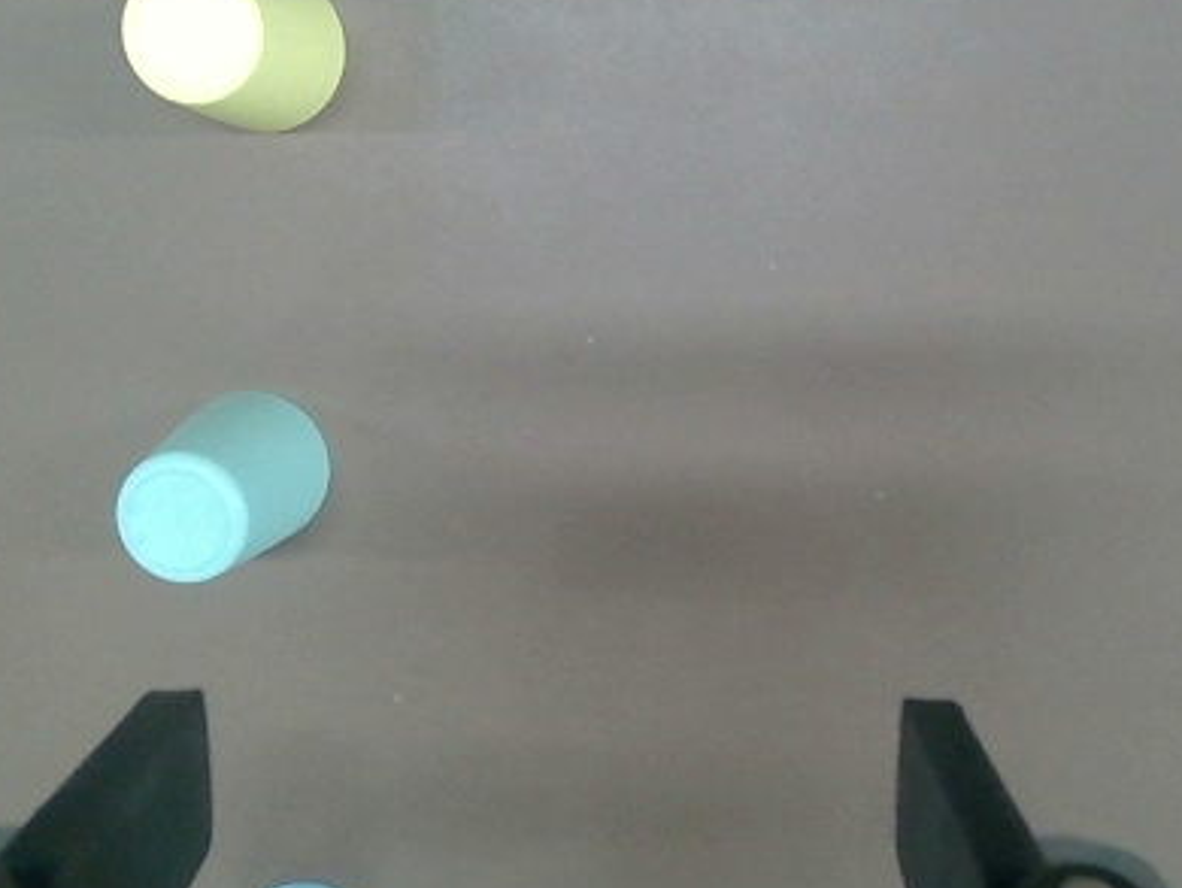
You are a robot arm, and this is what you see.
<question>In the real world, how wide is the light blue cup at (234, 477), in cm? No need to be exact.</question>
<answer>approx. 6 centimeters</answer>
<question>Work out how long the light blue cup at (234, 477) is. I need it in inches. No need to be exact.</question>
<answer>approx. 4 inches</answer>
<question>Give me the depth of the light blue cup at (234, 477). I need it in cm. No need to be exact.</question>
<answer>approx. 48 centimeters</answer>
